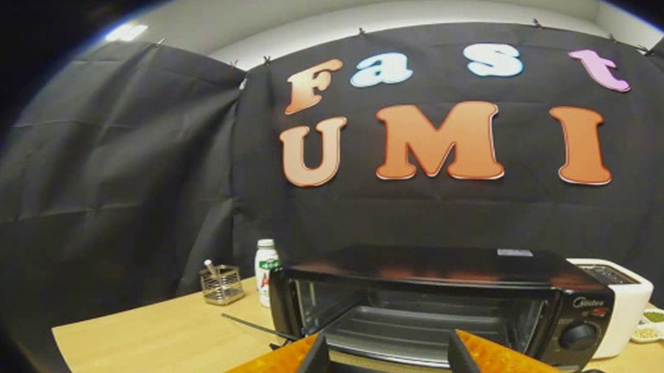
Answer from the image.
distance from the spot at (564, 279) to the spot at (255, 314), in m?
around 0.614 m

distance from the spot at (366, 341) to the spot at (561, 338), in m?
around 0.238 m

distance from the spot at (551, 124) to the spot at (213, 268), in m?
around 0.987 m

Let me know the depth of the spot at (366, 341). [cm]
around 30.0 cm

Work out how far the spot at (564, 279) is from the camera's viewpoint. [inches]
around 7.4 in

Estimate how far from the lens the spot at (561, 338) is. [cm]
around 14.6 cm

